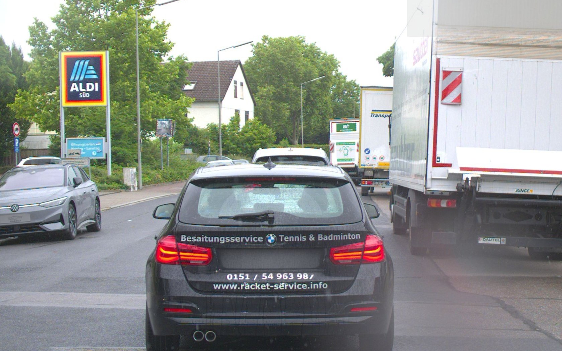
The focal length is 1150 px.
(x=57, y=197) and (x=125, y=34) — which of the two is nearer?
(x=57, y=197)

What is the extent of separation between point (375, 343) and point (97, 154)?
45.4 meters

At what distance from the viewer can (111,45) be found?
61732 mm

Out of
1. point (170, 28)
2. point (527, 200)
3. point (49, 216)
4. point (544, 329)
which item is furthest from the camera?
point (170, 28)

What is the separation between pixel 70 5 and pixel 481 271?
1977 inches

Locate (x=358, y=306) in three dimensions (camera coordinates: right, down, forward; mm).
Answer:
(505, 843, 7432)

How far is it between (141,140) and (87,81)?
9688mm

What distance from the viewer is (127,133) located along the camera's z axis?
193 ft

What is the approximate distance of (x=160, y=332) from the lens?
7.35 meters

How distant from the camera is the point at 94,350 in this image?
354 inches

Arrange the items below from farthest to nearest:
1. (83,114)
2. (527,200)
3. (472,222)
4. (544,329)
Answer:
(83,114) > (527,200) > (472,222) > (544,329)

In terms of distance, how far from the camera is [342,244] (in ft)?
24.2

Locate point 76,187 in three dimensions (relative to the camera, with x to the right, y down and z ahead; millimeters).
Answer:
(-4021, 224, 22552)

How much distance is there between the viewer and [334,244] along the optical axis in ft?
24.2

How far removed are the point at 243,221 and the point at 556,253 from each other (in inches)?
402

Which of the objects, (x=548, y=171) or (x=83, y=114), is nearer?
(x=548, y=171)

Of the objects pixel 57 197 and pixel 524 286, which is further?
pixel 57 197

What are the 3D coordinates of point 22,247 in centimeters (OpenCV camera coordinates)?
(-461, 128, 2049)

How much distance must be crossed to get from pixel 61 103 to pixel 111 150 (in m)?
10.9

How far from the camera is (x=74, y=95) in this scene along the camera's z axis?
51795 millimetres

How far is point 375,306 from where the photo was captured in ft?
24.3

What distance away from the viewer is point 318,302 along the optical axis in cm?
737

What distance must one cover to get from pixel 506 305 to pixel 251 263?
5.28m
